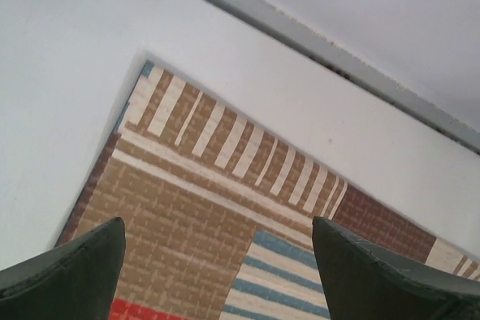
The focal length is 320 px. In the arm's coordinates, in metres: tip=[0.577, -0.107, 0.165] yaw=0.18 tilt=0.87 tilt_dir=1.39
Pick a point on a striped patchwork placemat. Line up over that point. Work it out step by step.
Striped patchwork placemat: pixel (218, 299)
Going straight down, the gripper lands at: (157, 195)
Offset right in the image ≈ 0.059 m
Offset up in the image ≈ -0.107 m
Image right, in the arm's axes = (cos(yaw), sin(yaw)) = (cos(0.18), sin(0.18)) = (0.984, 0.179)
Image up, in the arm's axes = (-sin(yaw), cos(yaw)) = (-0.179, 0.984)
Move = offset right × image right + offset up × image up = 0.059 × (0.984, 0.179) + (-0.107) × (-0.179, 0.984) = (0.077, -0.095) m
New position = tip + move = (0.577, -0.107) + (0.077, -0.095) = (0.654, -0.202) m
Length of the move = √(0.077² + (-0.095)²) = 0.122 m
Lined up before the move (within 0.02 m)? 0.122 ≥ 0.02, so no
